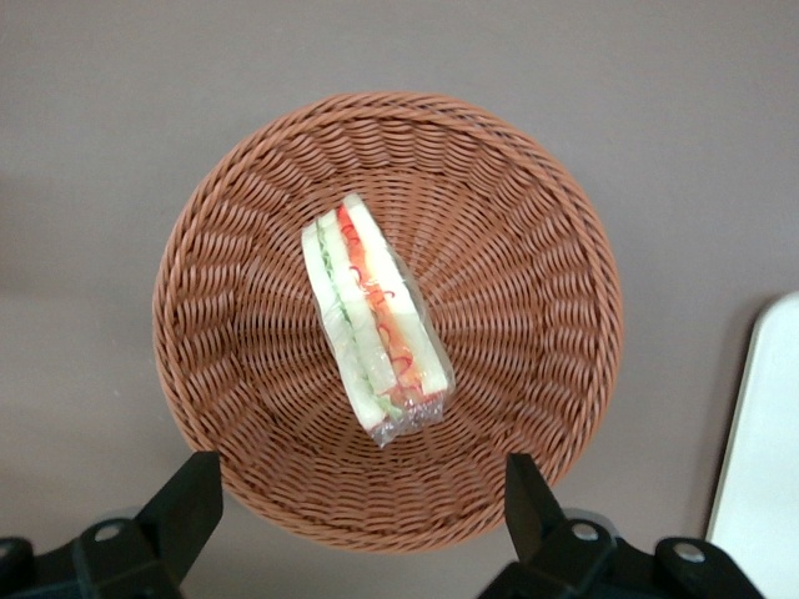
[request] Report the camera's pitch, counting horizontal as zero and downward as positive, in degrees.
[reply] 84°.
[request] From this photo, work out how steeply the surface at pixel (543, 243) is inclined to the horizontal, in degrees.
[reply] 65°.
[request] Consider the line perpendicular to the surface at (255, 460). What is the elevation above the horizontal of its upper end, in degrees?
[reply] 31°.
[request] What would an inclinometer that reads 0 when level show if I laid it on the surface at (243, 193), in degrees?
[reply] 62°.
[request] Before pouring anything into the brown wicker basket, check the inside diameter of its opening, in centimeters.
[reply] 27.1 centimetres.
